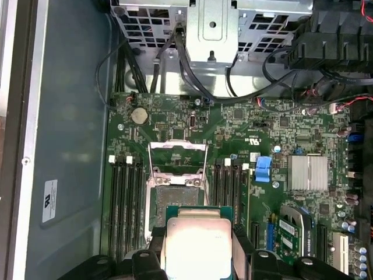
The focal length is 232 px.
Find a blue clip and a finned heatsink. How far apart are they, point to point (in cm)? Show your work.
Blue clip: pixel (263, 169), depth: about 28.1 cm
Finned heatsink: pixel (308, 171), depth: about 27.3 cm
Gap across the image: about 5.1 cm
Depth gap = 28.1 - 27.3 = 0.8 cm
Total distance = sqrt(gap across the image^2 + depth gap^2) = sqrt(5.1^2 + 0.8^2) = 5.2 cm
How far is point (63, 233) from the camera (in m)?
0.195
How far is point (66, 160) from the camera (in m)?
0.194
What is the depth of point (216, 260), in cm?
14.7
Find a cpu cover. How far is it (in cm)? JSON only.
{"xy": [178, 156], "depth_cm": 28.6}
